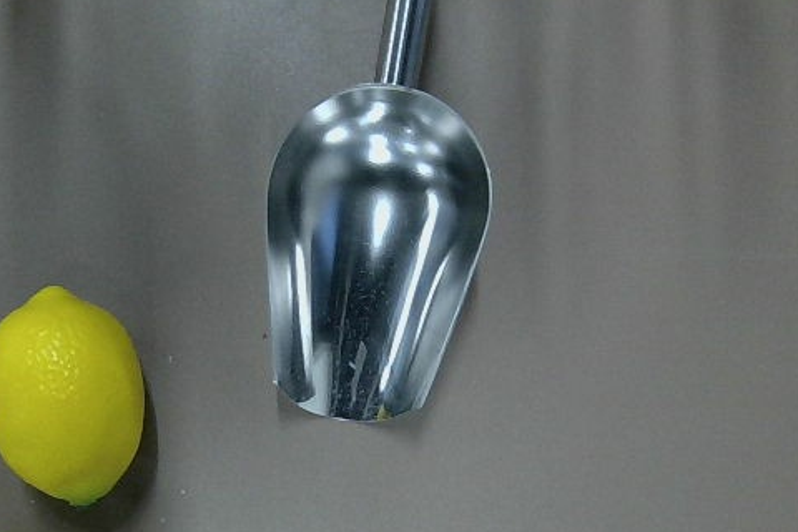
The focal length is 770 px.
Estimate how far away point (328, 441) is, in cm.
37.3
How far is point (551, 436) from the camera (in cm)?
37.7
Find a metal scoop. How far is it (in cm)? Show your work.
Pixel: (379, 198)
Edges: (379, 64), (379, 419)
Size in pixels = 419 − 64 = 355 px
True size ≈ 15.9 cm
Depth = focal length × true size ÷ size in pixels = 770 × 15.9 ÷ 355 = 34.5 cm
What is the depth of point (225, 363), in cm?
37.2
